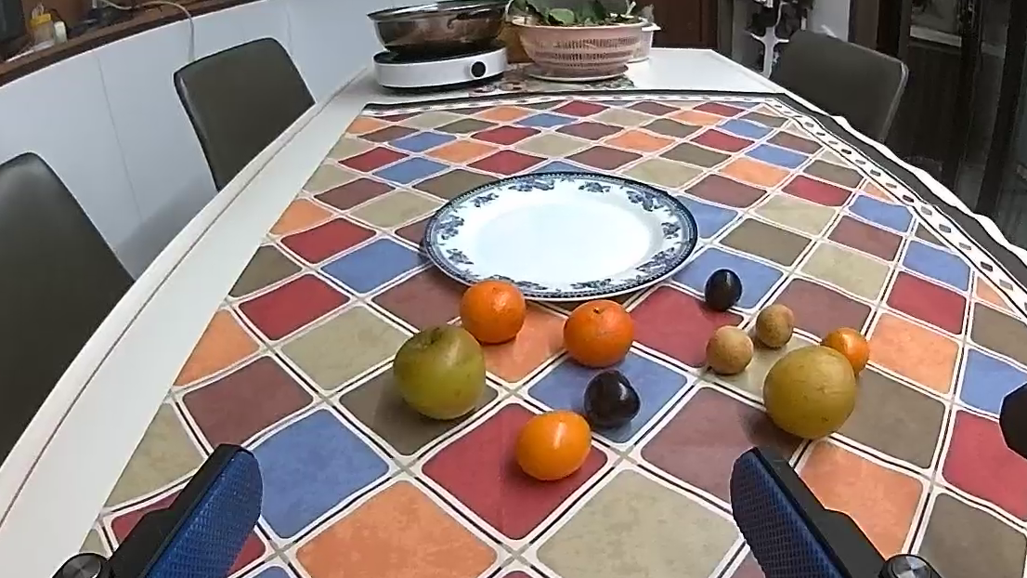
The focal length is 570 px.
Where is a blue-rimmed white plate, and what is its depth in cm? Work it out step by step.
Location: (666, 215)
Opposite edges: (421, 242), (698, 230)
Span in pixels = √((698 − 421)² + (242 − 230)²) = 277 px
Real span ≈ 21.8 cm
Distance = focal length × real span / span in pixels = 570 × 21.8 / 277 = 44.9 cm
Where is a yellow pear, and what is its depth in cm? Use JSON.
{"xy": [810, 391], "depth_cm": 24.1}
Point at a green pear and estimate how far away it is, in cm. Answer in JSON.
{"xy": [438, 373], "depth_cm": 27.8}
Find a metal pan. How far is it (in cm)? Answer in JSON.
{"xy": [441, 27], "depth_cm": 89.2}
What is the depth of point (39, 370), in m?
0.606
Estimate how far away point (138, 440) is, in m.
0.290
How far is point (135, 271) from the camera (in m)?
1.080
